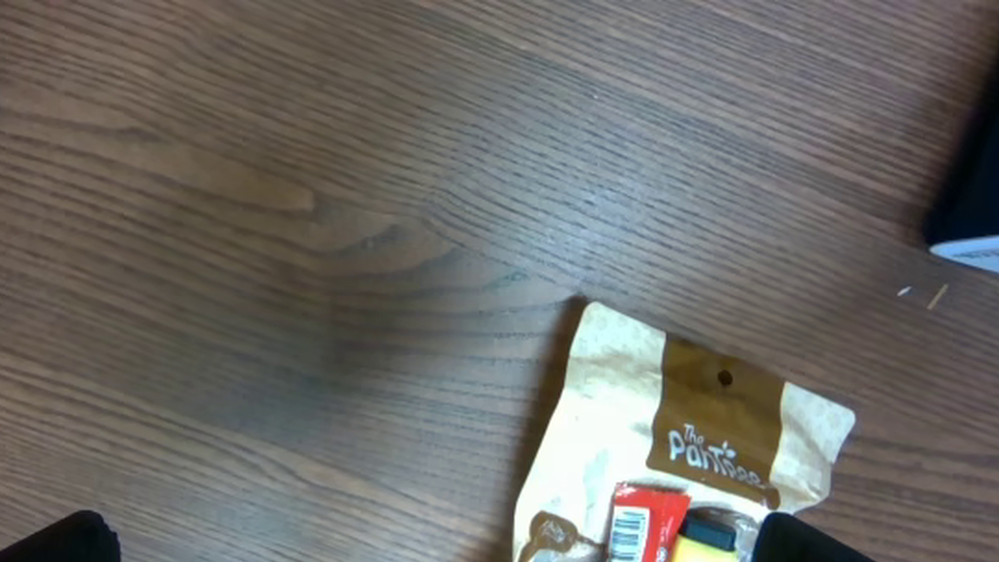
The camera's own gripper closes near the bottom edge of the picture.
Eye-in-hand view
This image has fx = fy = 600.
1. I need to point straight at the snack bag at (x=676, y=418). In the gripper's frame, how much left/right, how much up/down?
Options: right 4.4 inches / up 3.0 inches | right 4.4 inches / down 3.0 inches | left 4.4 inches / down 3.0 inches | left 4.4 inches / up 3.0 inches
right 4.4 inches / down 3.0 inches
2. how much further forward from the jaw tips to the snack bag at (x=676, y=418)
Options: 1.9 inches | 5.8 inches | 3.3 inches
5.8 inches
